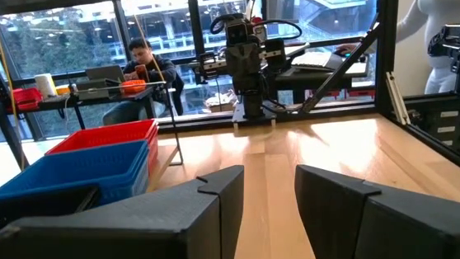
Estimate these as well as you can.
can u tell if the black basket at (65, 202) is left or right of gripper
left
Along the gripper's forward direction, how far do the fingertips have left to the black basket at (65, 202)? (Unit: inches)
approx. 7.2 inches
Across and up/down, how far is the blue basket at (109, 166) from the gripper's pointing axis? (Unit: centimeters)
24.1 centimeters left and 15.0 centimeters down
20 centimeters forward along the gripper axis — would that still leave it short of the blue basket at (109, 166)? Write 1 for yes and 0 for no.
1
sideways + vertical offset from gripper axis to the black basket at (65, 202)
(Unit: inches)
9.3 inches left and 5.5 inches down
